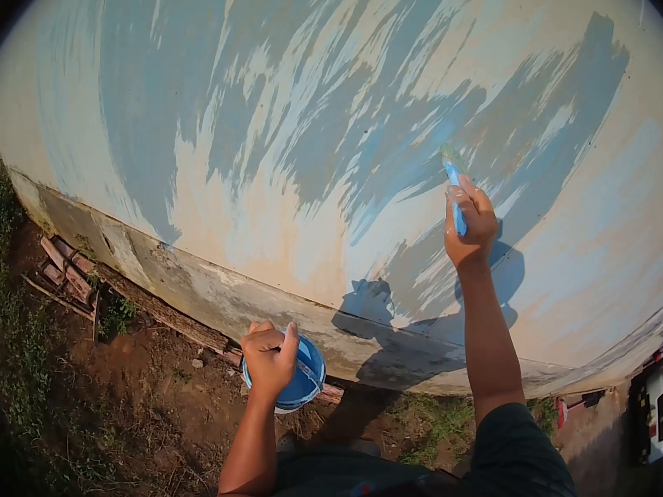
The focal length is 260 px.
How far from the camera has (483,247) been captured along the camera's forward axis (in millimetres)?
340

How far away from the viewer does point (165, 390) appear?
1099mm

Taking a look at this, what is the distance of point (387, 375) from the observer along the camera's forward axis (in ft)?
3.98

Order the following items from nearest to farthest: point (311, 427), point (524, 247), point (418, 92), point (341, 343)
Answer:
point (418, 92) < point (524, 247) < point (341, 343) < point (311, 427)

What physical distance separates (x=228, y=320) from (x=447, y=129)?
3.875 ft

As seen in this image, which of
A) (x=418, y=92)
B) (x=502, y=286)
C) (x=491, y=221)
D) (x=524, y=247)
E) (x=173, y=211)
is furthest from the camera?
(x=173, y=211)

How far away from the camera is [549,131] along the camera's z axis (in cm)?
32.1

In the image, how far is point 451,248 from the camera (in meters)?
0.37

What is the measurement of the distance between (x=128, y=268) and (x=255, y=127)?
1313mm

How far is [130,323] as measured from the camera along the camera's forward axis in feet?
4.07

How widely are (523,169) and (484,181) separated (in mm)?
91

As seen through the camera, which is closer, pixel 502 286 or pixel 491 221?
pixel 491 221

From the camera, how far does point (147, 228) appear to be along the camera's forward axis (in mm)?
833

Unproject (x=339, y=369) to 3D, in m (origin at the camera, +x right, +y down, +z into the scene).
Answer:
(0.036, 0.640, 1.272)

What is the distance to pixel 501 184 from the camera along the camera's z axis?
43.2 centimetres

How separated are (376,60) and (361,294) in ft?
2.05

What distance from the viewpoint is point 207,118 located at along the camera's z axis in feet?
1.57

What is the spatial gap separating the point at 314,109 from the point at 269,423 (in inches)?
21.44

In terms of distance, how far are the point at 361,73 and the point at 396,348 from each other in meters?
0.94

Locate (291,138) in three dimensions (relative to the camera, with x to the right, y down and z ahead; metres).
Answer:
(-0.081, -0.219, 0.482)

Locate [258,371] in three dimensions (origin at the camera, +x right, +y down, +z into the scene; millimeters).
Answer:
(-105, 173, 332)

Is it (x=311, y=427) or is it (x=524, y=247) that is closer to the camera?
(x=524, y=247)

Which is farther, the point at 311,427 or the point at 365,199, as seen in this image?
the point at 311,427
